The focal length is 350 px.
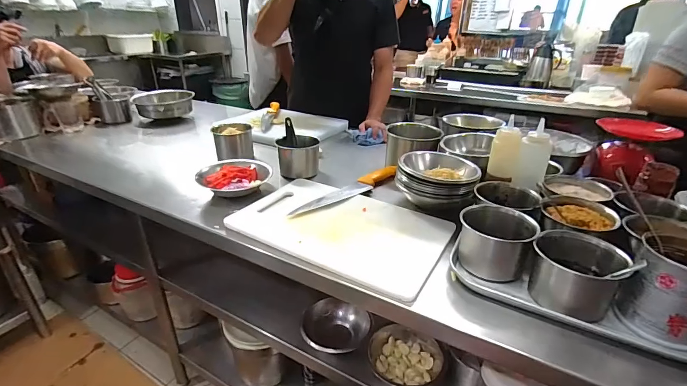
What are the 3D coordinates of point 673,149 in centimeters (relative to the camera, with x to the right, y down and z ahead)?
(115.3, -15.2, 123.2)

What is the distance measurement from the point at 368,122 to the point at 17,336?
65.25 inches

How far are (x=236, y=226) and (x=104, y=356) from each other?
116.1 centimetres

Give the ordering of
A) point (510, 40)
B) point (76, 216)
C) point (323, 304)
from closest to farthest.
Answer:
point (323, 304) → point (76, 216) → point (510, 40)

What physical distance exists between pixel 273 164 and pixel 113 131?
30.39 inches

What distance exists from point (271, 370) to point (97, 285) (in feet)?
2.80

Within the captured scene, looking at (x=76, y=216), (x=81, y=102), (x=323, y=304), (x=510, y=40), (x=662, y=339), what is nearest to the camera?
(x=662, y=339)

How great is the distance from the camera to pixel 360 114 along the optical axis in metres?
1.41

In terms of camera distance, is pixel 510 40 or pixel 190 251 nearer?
pixel 190 251

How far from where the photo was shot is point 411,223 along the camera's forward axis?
0.72 metres

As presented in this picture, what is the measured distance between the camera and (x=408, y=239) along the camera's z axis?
2.231ft

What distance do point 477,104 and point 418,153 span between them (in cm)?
147.5

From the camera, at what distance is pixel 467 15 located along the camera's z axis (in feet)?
7.89

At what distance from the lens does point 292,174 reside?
920 millimetres

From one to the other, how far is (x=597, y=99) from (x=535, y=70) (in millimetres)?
462

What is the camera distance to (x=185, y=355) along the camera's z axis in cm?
123.3

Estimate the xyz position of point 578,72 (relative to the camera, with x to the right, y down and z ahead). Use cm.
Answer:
(134.9, -69.6, 202.6)

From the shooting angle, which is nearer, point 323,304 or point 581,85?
point 323,304

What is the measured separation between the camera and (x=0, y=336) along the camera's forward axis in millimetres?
1399

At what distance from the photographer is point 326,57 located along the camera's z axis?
133.4cm

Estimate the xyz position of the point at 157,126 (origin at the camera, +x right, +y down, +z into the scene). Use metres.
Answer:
(-0.758, -0.273, 1.435)

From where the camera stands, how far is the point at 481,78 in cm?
225.3

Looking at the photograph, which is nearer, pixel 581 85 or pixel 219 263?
pixel 219 263
